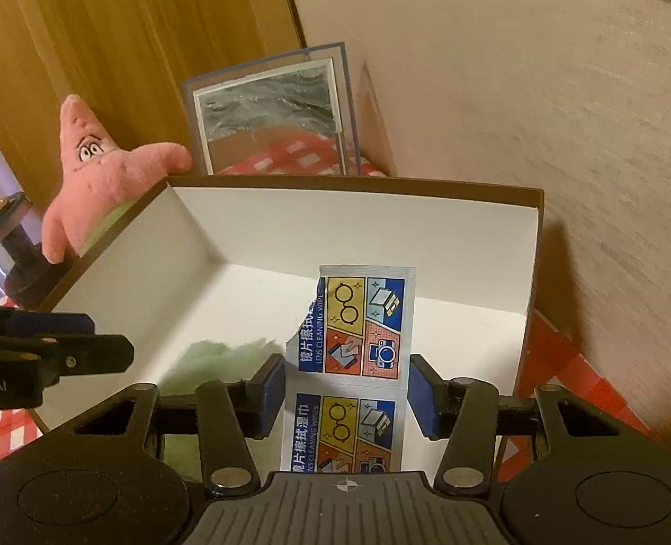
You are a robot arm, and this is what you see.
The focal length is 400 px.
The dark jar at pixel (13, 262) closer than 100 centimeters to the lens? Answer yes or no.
Yes.
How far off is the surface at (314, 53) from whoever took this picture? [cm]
Approx. 38.3 centimeters.
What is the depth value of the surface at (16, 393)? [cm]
Approx. 9.5 centimeters.
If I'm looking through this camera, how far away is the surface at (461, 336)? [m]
Approx. 0.283 meters.
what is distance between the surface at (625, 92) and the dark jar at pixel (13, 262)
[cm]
Approx. 69.0 centimeters.
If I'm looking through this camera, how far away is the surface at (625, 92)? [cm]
Approx. 14.4 centimeters.
